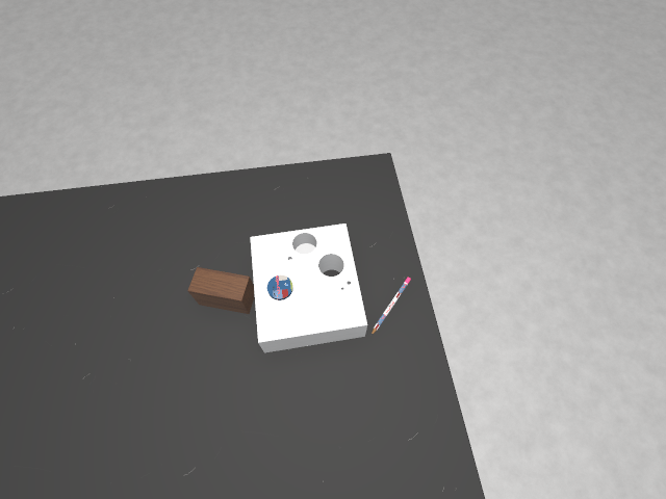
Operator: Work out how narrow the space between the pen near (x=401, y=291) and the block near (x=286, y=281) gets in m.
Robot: 0.011
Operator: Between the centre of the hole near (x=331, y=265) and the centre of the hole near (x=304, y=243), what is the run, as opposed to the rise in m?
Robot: 0.069
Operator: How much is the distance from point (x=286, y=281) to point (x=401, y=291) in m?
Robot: 0.227
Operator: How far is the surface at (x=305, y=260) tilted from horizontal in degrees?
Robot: 0
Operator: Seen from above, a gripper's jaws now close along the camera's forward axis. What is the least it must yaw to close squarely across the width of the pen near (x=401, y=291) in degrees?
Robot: 55
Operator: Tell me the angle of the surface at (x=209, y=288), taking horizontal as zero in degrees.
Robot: 1
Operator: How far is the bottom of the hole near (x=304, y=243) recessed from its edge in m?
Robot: 0.041
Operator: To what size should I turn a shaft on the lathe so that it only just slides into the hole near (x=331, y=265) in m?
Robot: 0.047
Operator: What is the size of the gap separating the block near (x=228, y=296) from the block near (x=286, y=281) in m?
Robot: 0.006
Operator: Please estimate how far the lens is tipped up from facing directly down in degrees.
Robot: 28
